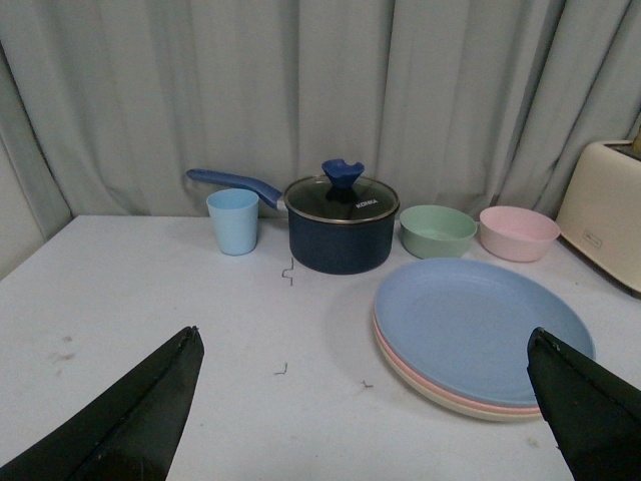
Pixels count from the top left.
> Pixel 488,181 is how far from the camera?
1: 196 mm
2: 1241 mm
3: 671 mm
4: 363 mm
3
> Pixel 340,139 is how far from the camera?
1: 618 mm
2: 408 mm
1
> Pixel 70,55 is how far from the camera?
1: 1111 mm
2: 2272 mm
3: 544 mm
3
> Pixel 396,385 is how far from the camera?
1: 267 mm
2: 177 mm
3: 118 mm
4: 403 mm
4
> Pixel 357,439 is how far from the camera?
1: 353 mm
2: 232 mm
1
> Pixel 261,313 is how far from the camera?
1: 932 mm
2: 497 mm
2
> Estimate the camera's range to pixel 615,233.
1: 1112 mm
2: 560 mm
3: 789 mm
2
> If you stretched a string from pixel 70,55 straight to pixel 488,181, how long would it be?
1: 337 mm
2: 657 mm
2
